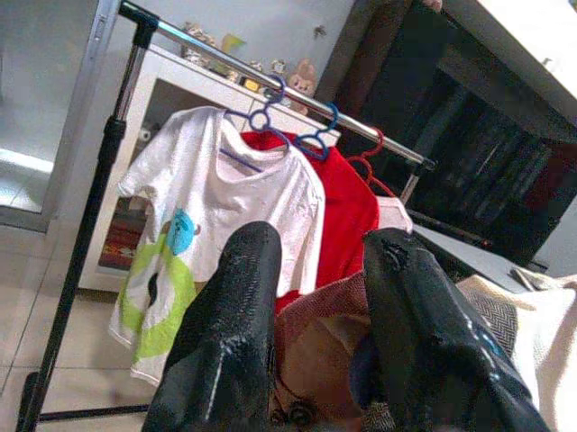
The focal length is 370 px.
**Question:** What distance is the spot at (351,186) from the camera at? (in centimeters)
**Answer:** Its depth is about 73.9 centimeters.

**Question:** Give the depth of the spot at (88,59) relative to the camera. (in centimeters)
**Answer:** 125.7 centimeters.

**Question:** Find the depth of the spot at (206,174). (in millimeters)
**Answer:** Close to 716 millimeters.

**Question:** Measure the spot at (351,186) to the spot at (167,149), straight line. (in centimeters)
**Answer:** That's roughly 37.2 centimeters.

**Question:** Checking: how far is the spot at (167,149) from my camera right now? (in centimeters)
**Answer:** 71.7 centimeters or so.

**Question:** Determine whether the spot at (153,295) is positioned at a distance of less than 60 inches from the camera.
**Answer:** yep

